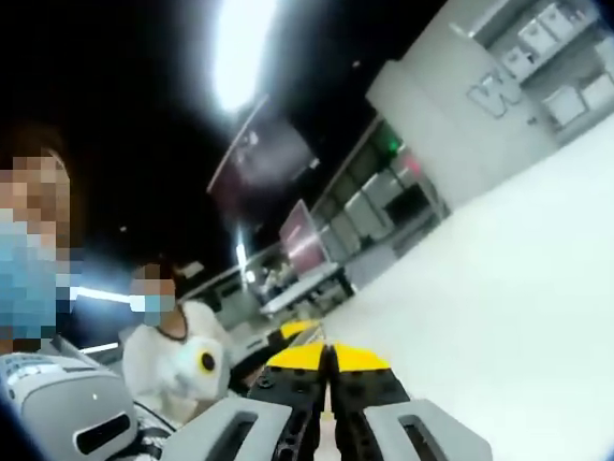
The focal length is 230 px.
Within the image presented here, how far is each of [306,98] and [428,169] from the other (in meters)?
1.800

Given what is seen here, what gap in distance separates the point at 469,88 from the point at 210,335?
10.422 ft

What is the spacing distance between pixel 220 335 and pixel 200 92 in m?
2.113

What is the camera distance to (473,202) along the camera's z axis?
952mm

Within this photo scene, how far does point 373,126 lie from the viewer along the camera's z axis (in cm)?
344.3

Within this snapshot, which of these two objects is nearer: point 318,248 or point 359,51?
point 318,248

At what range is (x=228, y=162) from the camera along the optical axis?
93.7 cm

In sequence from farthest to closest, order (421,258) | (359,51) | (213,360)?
(359,51) → (421,258) → (213,360)

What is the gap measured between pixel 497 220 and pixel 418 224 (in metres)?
2.162

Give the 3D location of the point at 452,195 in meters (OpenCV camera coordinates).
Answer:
(1.797, -0.461, 2.401)

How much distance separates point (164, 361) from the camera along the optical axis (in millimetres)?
199

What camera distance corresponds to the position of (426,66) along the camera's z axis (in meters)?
2.020

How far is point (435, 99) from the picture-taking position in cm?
214.3

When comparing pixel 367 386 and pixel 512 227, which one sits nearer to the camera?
pixel 367 386

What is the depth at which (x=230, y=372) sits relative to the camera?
0.235m

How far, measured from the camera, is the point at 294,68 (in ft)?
6.758

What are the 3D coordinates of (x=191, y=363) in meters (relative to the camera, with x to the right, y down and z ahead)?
(-0.128, 0.142, 0.194)

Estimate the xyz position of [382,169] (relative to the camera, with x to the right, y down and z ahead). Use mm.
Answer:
(1314, -1085, 3750)

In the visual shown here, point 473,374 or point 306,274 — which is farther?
point 306,274

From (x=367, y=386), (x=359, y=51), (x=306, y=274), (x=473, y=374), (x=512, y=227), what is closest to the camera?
(x=367, y=386)

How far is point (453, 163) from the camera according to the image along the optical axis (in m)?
2.254

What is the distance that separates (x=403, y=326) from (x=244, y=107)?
8.400 feet

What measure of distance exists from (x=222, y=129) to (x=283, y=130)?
6.517 feet
